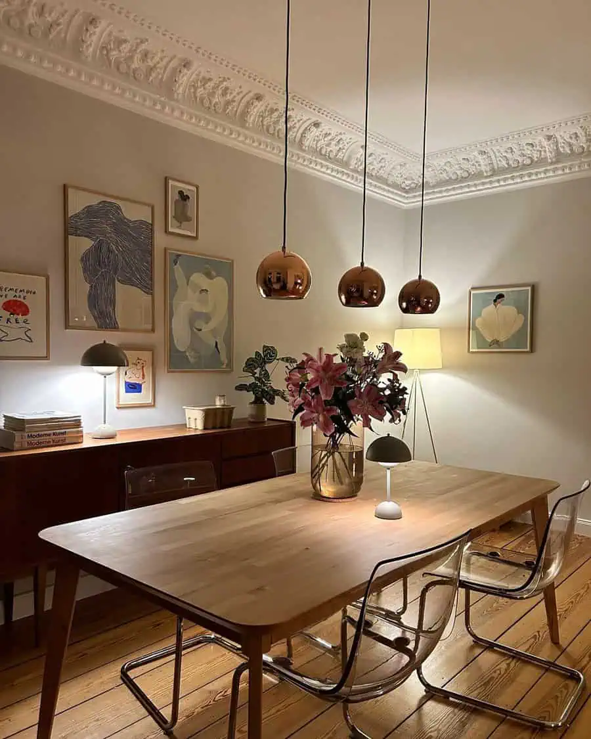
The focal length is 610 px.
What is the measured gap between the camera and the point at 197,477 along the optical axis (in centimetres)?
272

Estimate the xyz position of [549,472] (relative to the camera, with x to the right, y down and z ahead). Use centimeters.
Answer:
(195, 79, 470)

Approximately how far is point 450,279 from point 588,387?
4.68 ft

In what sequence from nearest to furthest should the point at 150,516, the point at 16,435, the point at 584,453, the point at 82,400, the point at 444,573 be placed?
1. the point at 444,573
2. the point at 150,516
3. the point at 16,435
4. the point at 82,400
5. the point at 584,453

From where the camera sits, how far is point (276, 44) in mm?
3277

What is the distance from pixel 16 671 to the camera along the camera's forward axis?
258 cm

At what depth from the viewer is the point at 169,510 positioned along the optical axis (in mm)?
2201

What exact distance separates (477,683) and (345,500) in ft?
3.19

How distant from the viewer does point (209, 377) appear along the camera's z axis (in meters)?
3.97

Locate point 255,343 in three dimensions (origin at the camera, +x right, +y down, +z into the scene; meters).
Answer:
(-0.28, -0.18, 4.25)

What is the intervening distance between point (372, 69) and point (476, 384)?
2642 millimetres

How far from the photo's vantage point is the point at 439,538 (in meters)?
1.95

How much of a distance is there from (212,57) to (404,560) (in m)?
2.97

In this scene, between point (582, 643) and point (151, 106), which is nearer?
point (582, 643)

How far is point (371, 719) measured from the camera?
7.48 ft

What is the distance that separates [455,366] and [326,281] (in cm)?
137

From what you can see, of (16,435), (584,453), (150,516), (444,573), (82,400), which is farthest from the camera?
(584,453)

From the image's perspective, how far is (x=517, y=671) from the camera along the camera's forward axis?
263 centimetres

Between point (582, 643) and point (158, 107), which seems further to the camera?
point (158, 107)

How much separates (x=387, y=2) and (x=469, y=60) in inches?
30.4

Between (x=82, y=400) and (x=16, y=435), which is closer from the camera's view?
(x=16, y=435)

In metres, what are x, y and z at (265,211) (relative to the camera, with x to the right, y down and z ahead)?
(-0.21, -1.10, 4.28)

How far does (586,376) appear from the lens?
4527mm
